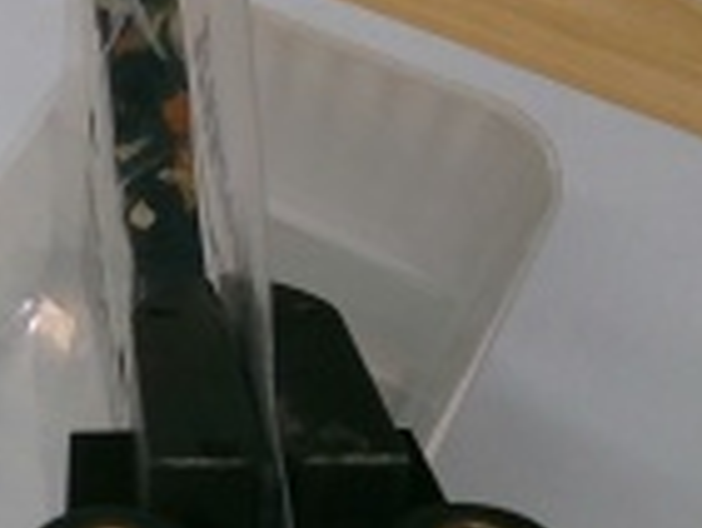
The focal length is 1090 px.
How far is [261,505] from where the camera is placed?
79mm

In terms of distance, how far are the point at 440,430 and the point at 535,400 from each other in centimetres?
6.6

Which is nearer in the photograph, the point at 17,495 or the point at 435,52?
the point at 17,495

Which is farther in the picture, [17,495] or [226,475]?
[17,495]

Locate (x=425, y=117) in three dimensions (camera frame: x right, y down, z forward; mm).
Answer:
(19, -40, 305)

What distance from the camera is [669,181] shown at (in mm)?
397

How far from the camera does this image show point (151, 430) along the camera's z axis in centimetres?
8.1

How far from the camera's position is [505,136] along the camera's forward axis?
0.30 metres

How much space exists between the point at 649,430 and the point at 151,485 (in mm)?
299

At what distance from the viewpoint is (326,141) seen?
32.7 centimetres

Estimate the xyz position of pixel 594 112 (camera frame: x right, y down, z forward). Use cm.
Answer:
(8.3, -5.3, 40.6)

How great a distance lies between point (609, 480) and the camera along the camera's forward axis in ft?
1.14

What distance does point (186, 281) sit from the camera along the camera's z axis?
0.11 metres

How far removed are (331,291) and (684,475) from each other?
0.12 m

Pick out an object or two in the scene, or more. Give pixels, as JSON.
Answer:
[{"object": "bag", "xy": [156, 22]}]

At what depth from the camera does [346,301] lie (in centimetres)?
35.0

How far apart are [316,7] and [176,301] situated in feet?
1.08
